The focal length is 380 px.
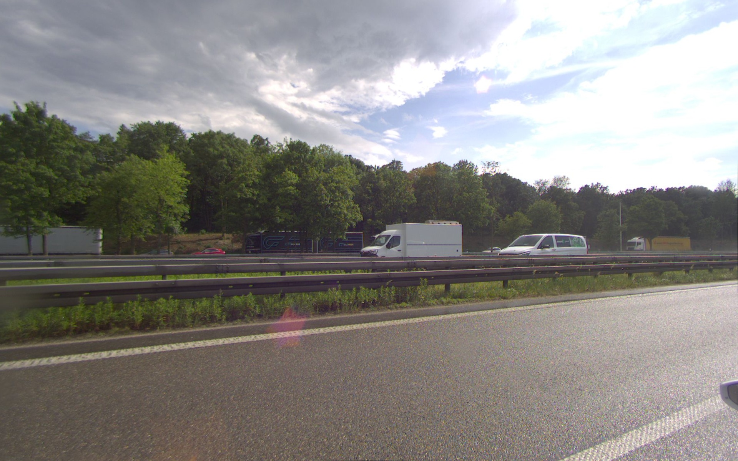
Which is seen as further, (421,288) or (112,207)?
(112,207)

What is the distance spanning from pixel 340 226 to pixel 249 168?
10708 millimetres

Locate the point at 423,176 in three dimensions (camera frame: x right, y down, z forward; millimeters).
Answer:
(6689, -7173, 49607)

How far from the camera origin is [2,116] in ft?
90.0

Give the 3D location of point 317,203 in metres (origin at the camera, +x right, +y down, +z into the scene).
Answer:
(-5.20, -2.75, 36.45)

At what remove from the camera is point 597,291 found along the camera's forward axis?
34.3ft

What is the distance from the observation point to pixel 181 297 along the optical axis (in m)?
6.22

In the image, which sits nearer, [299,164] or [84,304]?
[84,304]

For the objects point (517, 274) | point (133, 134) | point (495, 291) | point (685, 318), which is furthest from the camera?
point (133, 134)

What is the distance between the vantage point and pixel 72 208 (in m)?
67.3

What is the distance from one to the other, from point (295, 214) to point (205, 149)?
3265 centimetres

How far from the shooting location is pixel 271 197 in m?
38.1

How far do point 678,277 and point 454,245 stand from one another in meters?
13.1

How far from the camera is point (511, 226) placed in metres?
49.8

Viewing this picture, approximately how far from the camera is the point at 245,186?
3601 cm

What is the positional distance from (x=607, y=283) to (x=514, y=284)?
369 cm

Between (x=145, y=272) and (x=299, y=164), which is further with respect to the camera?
(x=299, y=164)

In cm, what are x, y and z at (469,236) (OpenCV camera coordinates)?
(672, 19, 2604)

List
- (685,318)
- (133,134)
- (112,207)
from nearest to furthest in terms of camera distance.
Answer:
(685,318), (112,207), (133,134)

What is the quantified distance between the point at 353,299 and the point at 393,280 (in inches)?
41.3

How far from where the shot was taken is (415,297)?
7971 mm

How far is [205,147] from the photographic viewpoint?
60075 millimetres

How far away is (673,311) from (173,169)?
35561mm
